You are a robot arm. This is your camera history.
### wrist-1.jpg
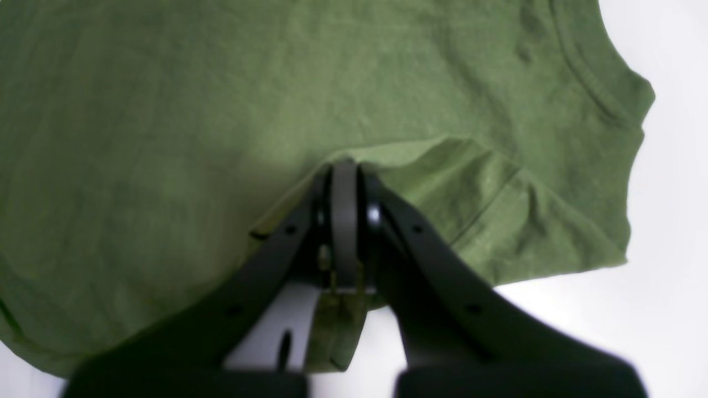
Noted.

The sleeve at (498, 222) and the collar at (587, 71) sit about 11 cm from each other.
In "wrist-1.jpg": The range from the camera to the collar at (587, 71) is 18 cm.
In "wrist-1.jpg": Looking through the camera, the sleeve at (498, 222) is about 16 cm away.
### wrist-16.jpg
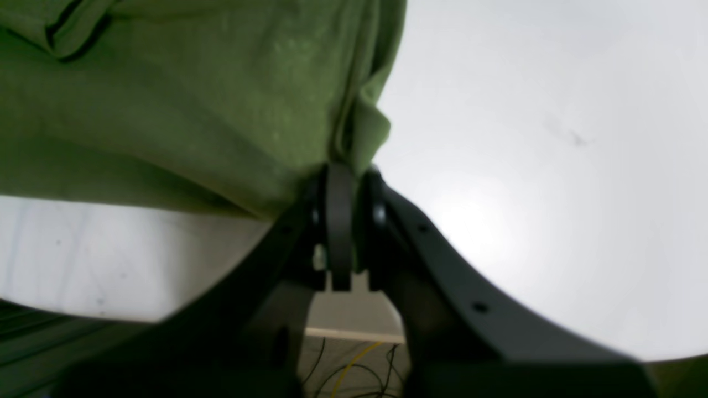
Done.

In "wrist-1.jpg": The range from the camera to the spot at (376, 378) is 16 cm.
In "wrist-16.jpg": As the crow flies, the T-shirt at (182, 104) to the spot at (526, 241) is 14 cm.
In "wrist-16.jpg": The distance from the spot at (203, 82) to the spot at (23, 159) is 7 cm.
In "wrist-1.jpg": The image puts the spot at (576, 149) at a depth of 18 cm.
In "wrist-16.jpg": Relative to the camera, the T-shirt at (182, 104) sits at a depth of 10 cm.
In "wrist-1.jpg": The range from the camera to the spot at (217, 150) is 20 cm.
